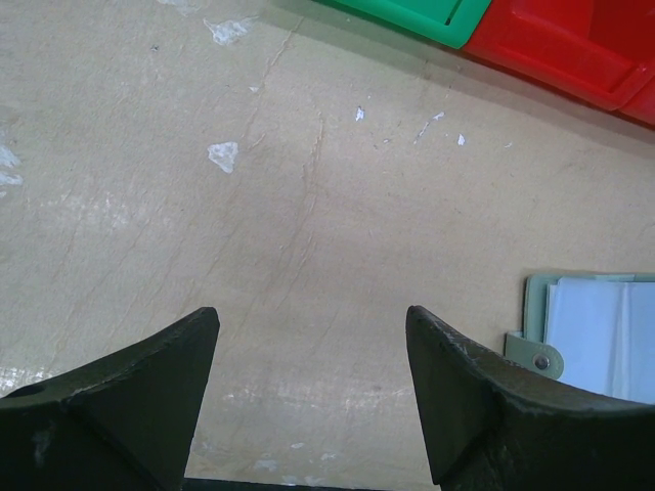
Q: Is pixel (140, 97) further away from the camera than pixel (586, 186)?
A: no
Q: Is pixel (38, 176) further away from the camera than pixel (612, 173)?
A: no
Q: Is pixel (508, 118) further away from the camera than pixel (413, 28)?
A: yes
